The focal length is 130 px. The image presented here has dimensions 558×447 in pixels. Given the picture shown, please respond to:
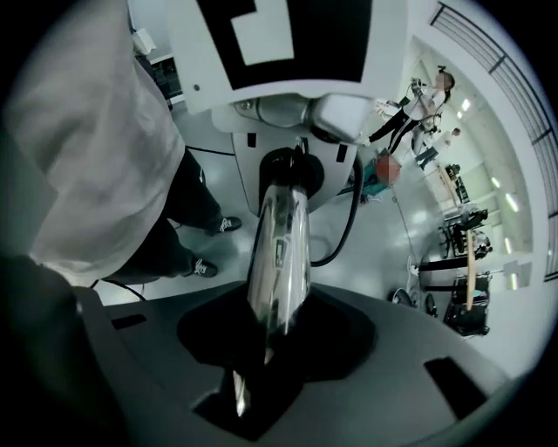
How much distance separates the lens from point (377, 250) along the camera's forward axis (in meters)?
1.155

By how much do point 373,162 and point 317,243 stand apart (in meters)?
0.932

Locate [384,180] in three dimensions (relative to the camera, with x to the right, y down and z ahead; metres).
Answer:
(0.984, -0.335, 0.956)

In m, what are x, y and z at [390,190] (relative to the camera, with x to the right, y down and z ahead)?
(1.626, -0.380, 1.494)

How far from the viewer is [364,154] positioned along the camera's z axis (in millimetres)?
1612

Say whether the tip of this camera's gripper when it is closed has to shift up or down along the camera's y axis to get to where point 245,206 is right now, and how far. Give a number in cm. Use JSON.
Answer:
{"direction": "up", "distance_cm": 14.2}

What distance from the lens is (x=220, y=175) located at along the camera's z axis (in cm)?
106.8

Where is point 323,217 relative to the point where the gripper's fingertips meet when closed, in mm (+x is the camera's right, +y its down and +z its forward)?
(442, -52, 1022)

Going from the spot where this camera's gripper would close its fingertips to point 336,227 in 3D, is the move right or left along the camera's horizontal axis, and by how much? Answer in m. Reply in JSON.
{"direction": "right", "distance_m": 0.560}

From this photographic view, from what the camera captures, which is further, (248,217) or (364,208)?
(364,208)

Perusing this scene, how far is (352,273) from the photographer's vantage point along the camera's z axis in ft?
3.359

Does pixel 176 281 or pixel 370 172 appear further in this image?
pixel 370 172

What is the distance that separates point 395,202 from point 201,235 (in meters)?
2.310

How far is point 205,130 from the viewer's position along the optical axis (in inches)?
47.33

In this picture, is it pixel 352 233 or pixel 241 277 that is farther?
pixel 352 233

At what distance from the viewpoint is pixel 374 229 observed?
1.222m

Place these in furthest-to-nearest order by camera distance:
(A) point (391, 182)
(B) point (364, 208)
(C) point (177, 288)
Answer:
(B) point (364, 208)
(A) point (391, 182)
(C) point (177, 288)

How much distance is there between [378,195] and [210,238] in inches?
74.24

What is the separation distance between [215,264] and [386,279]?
5.405 ft

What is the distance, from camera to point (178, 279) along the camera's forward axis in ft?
2.508

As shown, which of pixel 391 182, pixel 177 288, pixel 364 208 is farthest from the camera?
pixel 364 208

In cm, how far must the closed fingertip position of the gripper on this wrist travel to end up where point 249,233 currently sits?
87.8

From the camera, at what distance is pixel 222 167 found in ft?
3.596

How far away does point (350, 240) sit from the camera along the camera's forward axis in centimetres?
111.6

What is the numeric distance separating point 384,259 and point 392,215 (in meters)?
0.624

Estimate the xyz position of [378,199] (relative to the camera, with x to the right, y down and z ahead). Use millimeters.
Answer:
(1284, -225, 1376)

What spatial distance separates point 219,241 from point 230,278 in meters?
0.271
